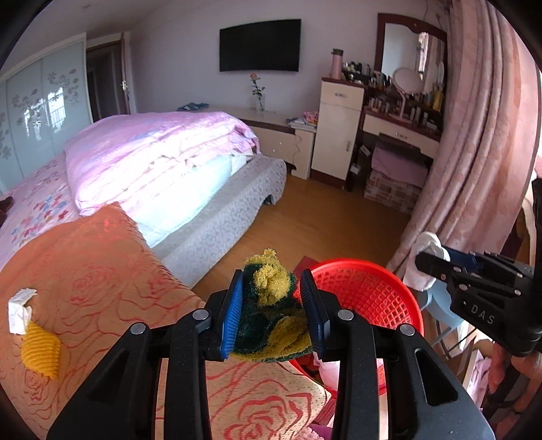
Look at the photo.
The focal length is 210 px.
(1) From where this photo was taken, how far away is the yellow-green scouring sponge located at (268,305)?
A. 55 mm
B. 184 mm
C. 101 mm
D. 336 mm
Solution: C. 101 mm
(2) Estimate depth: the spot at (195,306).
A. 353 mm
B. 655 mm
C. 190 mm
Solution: C. 190 mm
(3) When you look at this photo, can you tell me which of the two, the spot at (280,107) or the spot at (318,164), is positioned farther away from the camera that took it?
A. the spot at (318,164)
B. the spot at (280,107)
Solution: B. the spot at (280,107)
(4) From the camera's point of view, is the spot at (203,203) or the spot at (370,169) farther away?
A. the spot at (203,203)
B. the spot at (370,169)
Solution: B. the spot at (370,169)
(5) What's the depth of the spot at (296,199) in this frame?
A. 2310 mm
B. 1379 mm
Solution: B. 1379 mm
